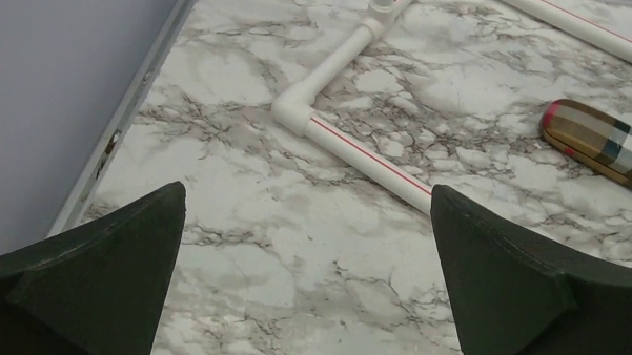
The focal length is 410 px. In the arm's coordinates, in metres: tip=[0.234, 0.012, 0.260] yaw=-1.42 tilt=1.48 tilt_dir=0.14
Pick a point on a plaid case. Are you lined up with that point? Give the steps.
Plaid case: at (620, 151)
Where the gripper would land if it went straight down: (294, 327)
Gap right in the picture ≈ 0.342 m
Gap up in the picture ≈ 0.170 m
Picture right, in the arm's axes = (cos(yaw), sin(yaw)) = (cos(-1.42), sin(-1.42)) = (0.150, -0.989)
Picture up, in the arm's axes = (-sin(yaw), cos(yaw)) = (0.989, 0.150)
Move = gap right × picture right + gap up × picture up = 0.342 × (0.150, -0.989) + 0.170 × (0.989, 0.150) = (0.219, -0.313) m
Target = tip + move = (0.234, 0.012) + (0.219, -0.313) = (0.453, -0.301) m
Distance to move = √(0.219² + (-0.313)²) = 0.382 m
Lined up (within 0.02 m)? 0.382 ≥ 0.02, so no
